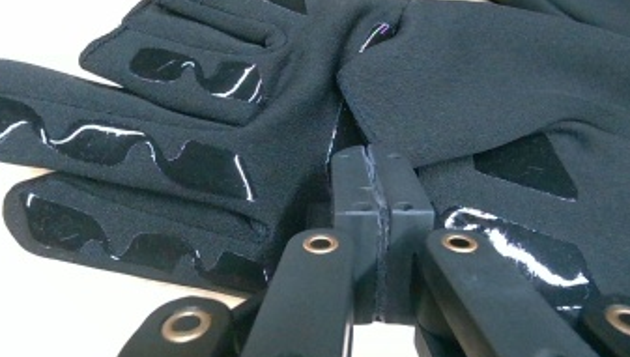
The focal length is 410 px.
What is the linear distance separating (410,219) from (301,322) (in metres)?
0.04

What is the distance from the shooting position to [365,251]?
0.09 meters

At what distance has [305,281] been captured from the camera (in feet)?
0.22

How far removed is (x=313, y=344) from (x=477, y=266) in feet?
0.11

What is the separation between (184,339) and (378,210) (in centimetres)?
4.5

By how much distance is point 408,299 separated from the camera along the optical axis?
0.09 metres

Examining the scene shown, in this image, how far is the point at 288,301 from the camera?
0.06 m

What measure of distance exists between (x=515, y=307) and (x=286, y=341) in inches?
1.32

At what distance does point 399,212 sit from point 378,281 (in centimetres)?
1.7

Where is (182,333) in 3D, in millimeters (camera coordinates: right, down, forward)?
(-19, 23, 60)

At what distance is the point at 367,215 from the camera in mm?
84

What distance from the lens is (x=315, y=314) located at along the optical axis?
6.0cm

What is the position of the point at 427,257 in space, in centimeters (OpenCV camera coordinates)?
(2.1, 1.5, 7.4)

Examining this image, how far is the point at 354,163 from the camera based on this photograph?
105 millimetres

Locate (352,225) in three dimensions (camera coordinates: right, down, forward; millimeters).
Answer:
(8, 10, 85)

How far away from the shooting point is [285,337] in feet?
0.18

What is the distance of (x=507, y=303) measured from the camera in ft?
0.19
